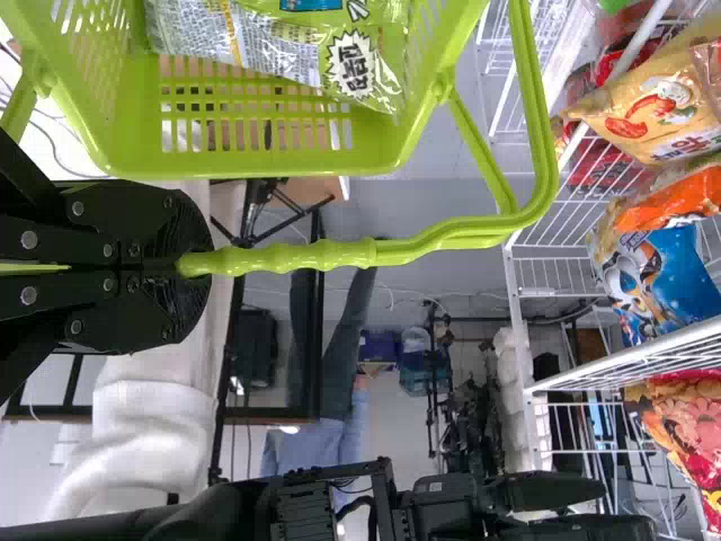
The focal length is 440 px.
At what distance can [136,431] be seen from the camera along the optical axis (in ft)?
3.492

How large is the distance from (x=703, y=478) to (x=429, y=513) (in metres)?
0.457

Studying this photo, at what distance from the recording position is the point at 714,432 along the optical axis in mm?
525

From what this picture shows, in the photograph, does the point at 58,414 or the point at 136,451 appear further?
the point at 58,414

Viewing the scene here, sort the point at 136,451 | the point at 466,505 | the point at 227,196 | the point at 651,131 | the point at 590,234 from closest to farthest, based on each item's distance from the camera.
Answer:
the point at 466,505
the point at 651,131
the point at 590,234
the point at 136,451
the point at 227,196

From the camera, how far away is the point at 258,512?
1.150 ft

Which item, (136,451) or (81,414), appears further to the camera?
(81,414)

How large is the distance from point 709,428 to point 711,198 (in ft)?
0.909

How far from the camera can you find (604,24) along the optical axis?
2.112 ft

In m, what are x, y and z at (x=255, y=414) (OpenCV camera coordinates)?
(-0.416, 0.590, 1.757)

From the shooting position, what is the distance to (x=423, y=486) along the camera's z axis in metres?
0.345

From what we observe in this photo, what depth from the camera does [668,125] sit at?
43.6 cm

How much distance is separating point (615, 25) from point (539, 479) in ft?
2.031

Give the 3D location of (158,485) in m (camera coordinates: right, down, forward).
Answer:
(-0.489, 0.533, 1.066)

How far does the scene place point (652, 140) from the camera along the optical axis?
464mm

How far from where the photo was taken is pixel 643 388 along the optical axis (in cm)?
65.9

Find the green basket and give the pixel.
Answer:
[282,163]

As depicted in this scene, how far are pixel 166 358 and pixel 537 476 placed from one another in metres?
1.016
